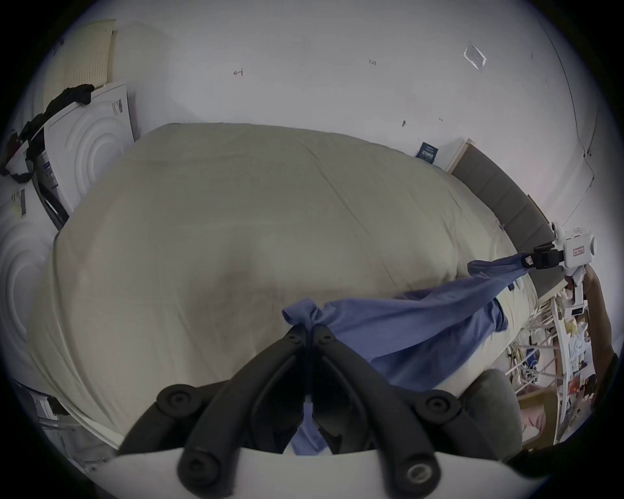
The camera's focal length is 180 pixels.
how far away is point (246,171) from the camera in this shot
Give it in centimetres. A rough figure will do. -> 43 cm
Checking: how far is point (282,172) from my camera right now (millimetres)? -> 463 mm
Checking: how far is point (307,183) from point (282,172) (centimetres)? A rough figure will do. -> 8 cm
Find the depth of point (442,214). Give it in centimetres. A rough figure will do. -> 56 cm
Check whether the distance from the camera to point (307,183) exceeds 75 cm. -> no
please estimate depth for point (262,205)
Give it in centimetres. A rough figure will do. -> 37 cm
